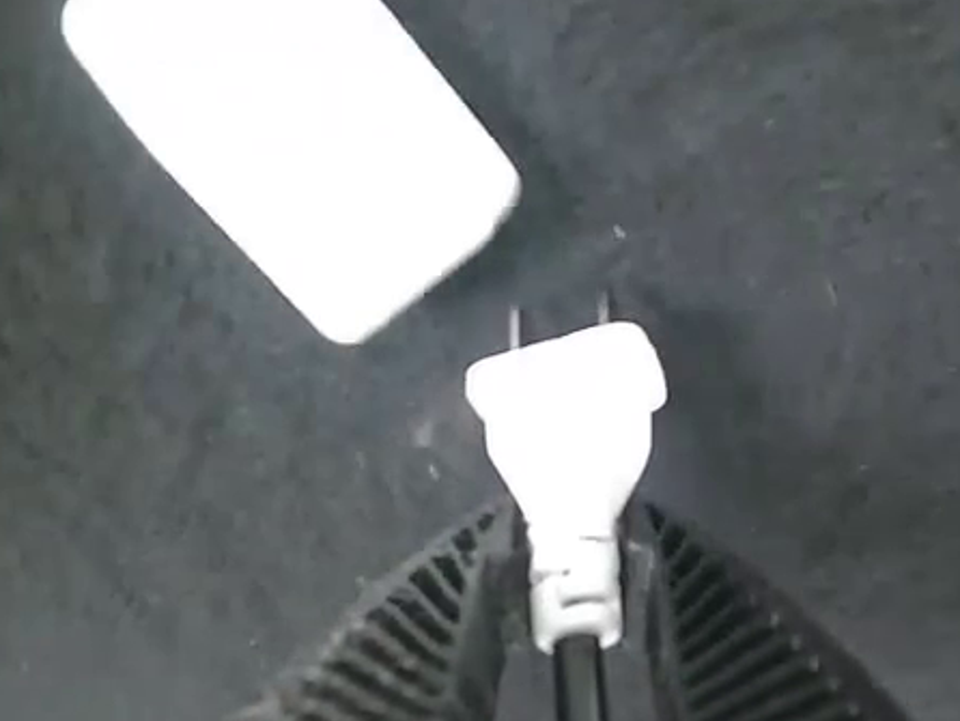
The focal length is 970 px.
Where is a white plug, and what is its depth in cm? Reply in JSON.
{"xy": [567, 403], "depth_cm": 12.4}
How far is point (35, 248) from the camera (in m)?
0.144
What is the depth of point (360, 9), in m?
0.113
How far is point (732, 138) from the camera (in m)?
0.129
